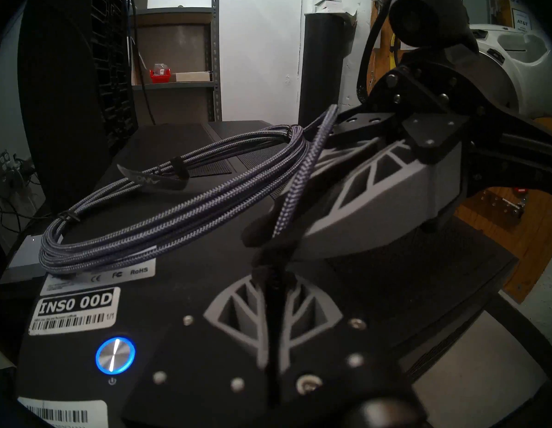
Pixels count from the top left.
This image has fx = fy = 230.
Question: Between the workstation at column 177, row 289 and the spot at pixel column 356, row 62, which is further from where the shot was taken?
Answer: Checking the spot at pixel column 356, row 62 against the workstation at column 177, row 289, the farther from the camera turns out to be the spot at pixel column 356, row 62.

Question: Give me the difference in range between the spot at pixel column 210, row 94 and the spot at pixel column 97, row 328, the first being farther. (Unit: mm)
Answer: The additional distance from the camera to the spot at pixel column 210, row 94, beyond the spot at pixel column 97, row 328, is 1337 mm.

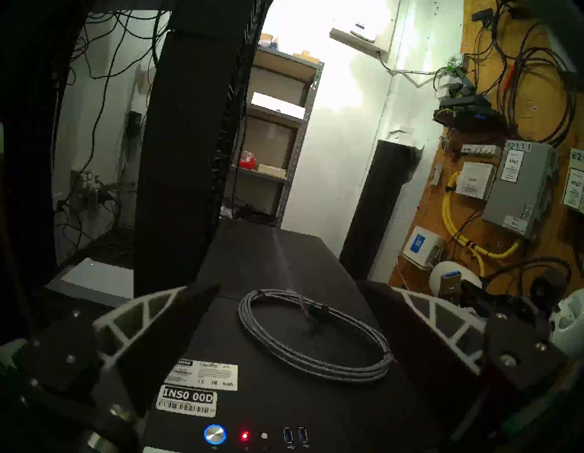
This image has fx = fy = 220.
Question: Between the spot at pixel column 102, row 140 and the spot at pixel column 418, row 39, which is further from where the shot was taken?
Answer: Checking the spot at pixel column 418, row 39 against the spot at pixel column 102, row 140, the farther from the camera turns out to be the spot at pixel column 418, row 39.

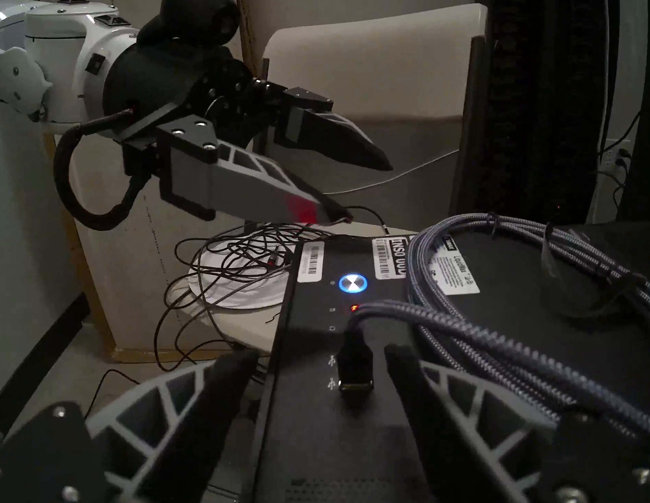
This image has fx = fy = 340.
Question: Between the spot at pixel column 533, row 293 and the plug at column 355, row 369, which is further from where the shot was taken?
Answer: Checking the plug at column 355, row 369 against the spot at pixel column 533, row 293, the farther from the camera turns out to be the spot at pixel column 533, row 293.

